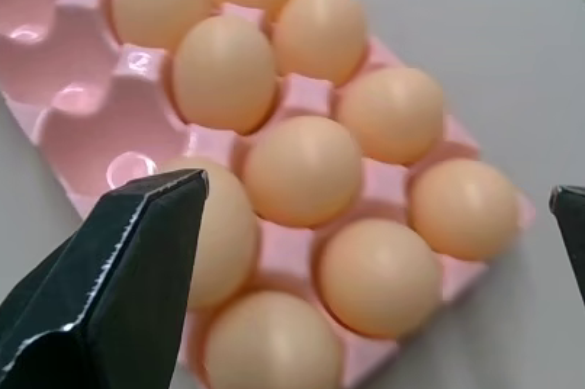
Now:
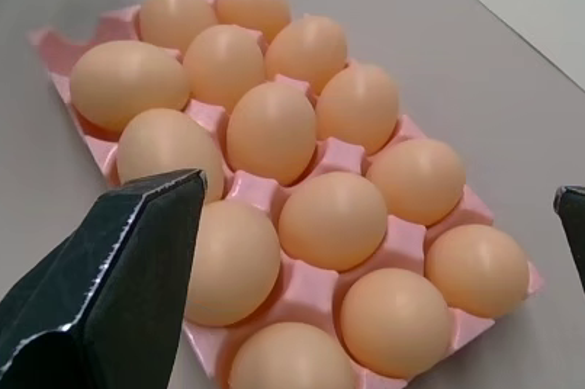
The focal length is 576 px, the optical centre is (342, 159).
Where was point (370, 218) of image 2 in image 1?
[344, 166]
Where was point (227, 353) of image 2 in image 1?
[199, 329]
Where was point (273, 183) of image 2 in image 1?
[232, 135]
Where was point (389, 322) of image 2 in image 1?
[374, 283]
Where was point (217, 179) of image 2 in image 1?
[168, 136]
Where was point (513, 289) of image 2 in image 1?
[502, 229]
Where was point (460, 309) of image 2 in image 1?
[448, 256]
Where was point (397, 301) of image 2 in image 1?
[380, 258]
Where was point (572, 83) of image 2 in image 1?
out of view
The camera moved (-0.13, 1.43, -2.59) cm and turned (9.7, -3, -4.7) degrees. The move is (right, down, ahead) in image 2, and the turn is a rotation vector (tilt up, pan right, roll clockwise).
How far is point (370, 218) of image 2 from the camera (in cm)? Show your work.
Same point in image 1: (344, 166)
Lens distortion: small
Without the rotation = (344, 166) rotated by (-9.7, 3, 4.7) degrees = (370, 266)
Disparity in y = 266 - 218 = 48 px
Pixels from centre = 266 - 159 = 107 px
Depth = (focal length · move down - pixels from centre · move ahead) / disparity = (576 · 1.43 - 107 · (-2.59)) / 48 = (823.68 - (-277.13)) / 48 = 1100.81 / 48 = 22.9 cm
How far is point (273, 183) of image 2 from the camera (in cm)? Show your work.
Same point in image 1: (232, 135)
Lens distortion: small
Without the rotation = (232, 135) rotated by (-9.7, 3, 4.7) degrees = (261, 225)
Disparity in y = 225 - 183 = 42 px
Pixels from centre = 225 - 159 = 66 px
Depth = (focal length · move down - pixels from centre · move ahead) / disparity = (576 · 1.43 - 66 · (-2.59)) / 42 = (823.68 - (-170.94)) / 42 = 994.62 / 42 = 23.7 cm
